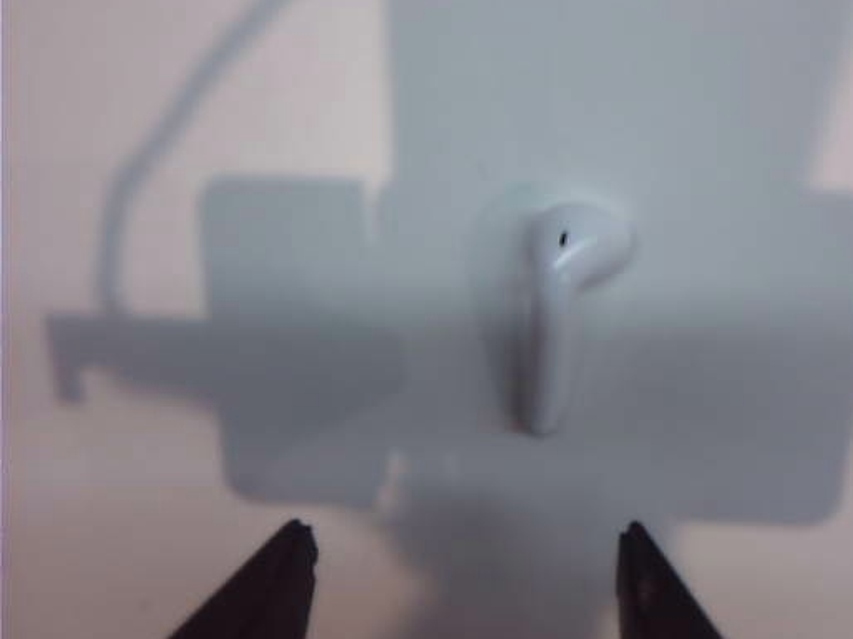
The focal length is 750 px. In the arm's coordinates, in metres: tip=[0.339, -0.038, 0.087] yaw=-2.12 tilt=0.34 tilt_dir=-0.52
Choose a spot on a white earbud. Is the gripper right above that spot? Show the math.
White earbud: at (581, 243)
Where the gripper would land: (500, 399)
Error right in the picture: about 0.015 m
Error up in the picture: about 0.031 m
Picture right, in the arm's axes = (cos(yaw), sin(yaw)) = (cos(-2.12), sin(-2.12)) = (-0.522, -0.853)
Picture up, in the arm's axes = (-sin(yaw), cos(yaw)) = (0.853, -0.522)
Move = error right * picture right + error up * picture up = 0.015 * (-0.522, -0.853) + 0.031 * (0.853, -0.522) = (0.019, -0.029) m
Goal = tip + move = (0.339, -0.038) + (0.019, -0.029) = (0.358, -0.067) m
Distance to move = sqrt(0.019^2 + (-0.029)^2) = 0.035 m
Lined up (within 0.02 m)? 0.035 >= 0.02, so no
